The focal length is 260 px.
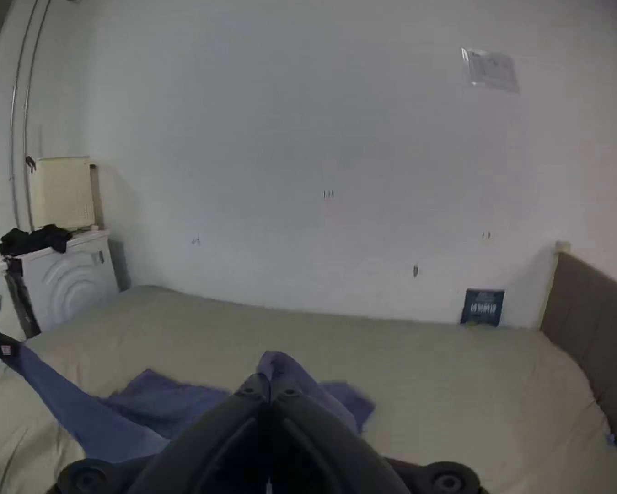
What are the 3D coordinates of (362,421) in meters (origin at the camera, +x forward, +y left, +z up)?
(0.469, -0.128, -0.367)

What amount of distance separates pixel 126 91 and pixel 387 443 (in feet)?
6.33

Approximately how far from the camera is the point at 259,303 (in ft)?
3.75

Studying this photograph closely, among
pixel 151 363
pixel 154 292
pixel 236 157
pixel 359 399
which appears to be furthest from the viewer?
pixel 154 292

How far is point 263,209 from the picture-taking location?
3.447 ft

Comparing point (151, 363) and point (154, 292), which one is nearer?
point (151, 363)

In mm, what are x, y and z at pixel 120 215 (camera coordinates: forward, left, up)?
(1294, 1127, 212)

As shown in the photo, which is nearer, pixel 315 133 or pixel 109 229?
pixel 315 133

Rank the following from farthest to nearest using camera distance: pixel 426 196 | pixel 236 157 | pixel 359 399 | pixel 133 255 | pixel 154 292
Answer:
pixel 133 255, pixel 154 292, pixel 236 157, pixel 426 196, pixel 359 399

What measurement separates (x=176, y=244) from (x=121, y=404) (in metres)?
0.91

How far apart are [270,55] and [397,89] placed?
527 mm

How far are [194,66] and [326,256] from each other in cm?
108.5

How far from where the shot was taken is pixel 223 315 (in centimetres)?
98.2

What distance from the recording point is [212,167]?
1068mm

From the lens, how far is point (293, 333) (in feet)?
2.82

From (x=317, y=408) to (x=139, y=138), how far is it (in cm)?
154.8

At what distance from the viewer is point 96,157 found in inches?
49.81

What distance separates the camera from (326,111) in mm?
900

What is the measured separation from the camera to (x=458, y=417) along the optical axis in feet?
1.48

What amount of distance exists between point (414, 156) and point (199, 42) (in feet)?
3.65

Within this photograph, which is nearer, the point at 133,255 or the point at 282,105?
the point at 282,105

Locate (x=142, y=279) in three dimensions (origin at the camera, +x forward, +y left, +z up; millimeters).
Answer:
(1347, 1000, -191)

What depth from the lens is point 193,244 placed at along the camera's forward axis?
3.878 feet
